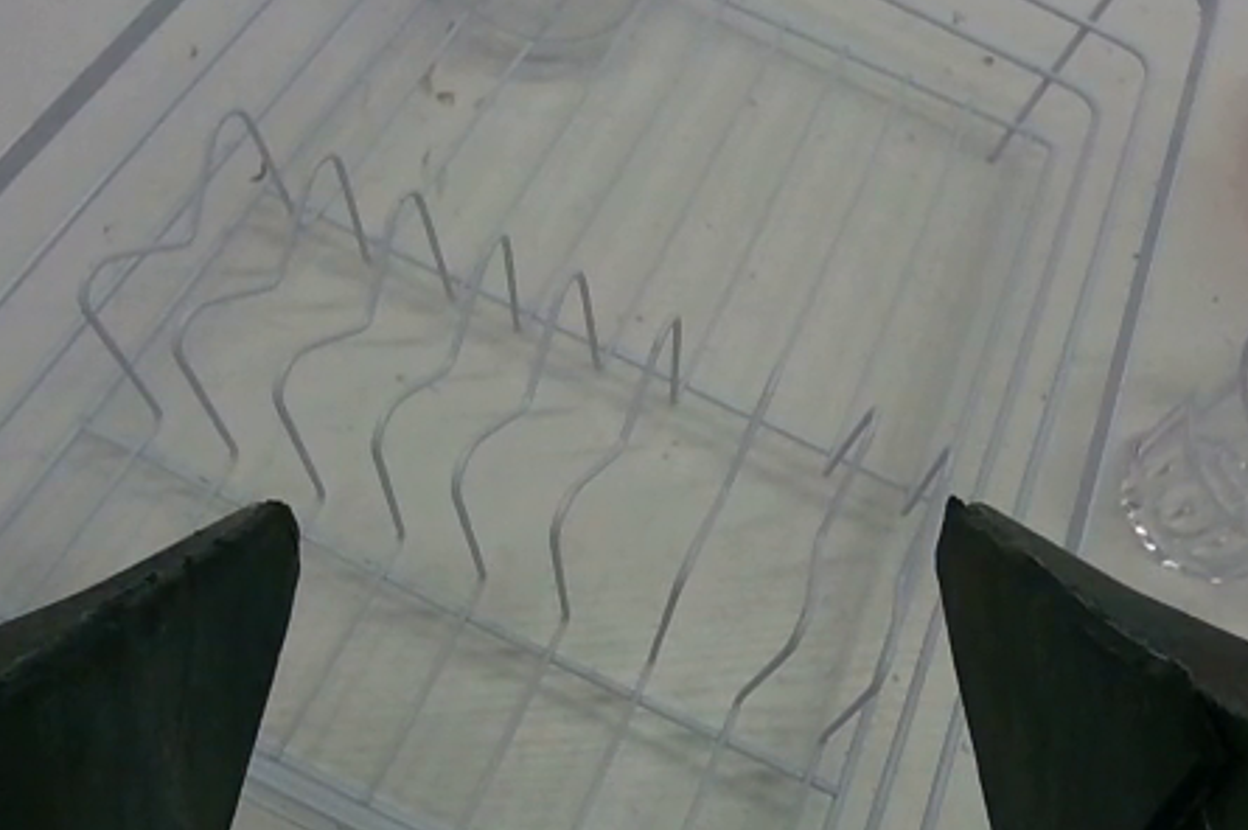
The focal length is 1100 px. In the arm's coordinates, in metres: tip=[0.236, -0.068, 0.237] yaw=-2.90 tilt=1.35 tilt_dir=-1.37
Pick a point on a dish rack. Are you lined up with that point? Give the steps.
Dish rack: pixel (615, 337)
Spot straight below the gripper: (513, 818)
Gap right in the picture ≈ 0.029 m
Gap up in the picture ≈ 0.175 m
Picture right, in the arm's axes = (cos(yaw), sin(yaw)) = (cos(-2.90), sin(-2.90)) = (-0.971, -0.239)
Picture up, in the arm's axes = (-sin(yaw), cos(yaw)) = (0.239, -0.971)
Move = gap right × picture right + gap up × picture up = 0.029 × (-0.971, -0.239) + 0.175 × (0.239, -0.971) = (0.014, -0.177) m
Target = tip + move = (0.236, -0.068) + (0.014, -0.177) = (0.250, -0.245) m
Length of the move = √(0.014² + (-0.177)²) = 0.178 m
Lined up (within 0.02 m)? 0.178 ≥ 0.02, so no
